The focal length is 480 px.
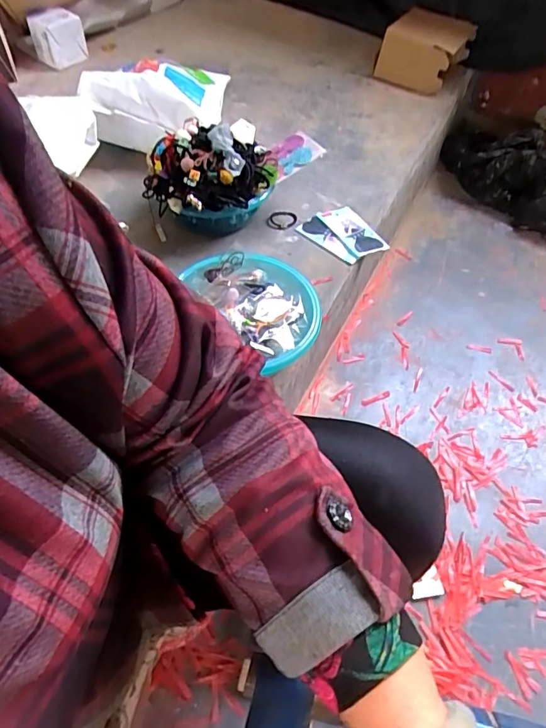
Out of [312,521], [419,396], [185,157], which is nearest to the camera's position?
[312,521]

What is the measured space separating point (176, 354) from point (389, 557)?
0.526 feet

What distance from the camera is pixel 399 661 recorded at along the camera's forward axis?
0.747 feet

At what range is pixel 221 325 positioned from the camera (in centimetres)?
31.2

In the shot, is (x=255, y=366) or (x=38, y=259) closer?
(x=38, y=259)

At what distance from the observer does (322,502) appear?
0.871ft

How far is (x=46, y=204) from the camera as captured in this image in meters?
0.185

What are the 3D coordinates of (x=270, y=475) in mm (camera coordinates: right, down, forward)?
(-1, 64, 276)

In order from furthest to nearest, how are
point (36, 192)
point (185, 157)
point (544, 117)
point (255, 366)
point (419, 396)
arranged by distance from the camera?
point (544, 117), point (419, 396), point (185, 157), point (255, 366), point (36, 192)

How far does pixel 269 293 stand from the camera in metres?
0.709

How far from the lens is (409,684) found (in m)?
0.227

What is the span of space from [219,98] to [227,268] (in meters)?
0.619

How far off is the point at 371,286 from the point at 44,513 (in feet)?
3.224

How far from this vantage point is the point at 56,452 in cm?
22.3

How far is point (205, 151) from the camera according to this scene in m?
0.803

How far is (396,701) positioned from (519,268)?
1.133 m

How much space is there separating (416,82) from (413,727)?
1.447 meters

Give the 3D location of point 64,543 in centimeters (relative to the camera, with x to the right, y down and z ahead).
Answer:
(-9.7, 8.4, 22.6)

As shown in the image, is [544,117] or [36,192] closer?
[36,192]

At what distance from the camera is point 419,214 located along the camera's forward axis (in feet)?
4.144

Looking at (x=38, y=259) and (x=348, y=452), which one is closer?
(x=38, y=259)

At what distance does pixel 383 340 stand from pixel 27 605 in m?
0.899

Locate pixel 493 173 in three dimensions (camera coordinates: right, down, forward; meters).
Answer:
(0.555, -0.479, 1.219)
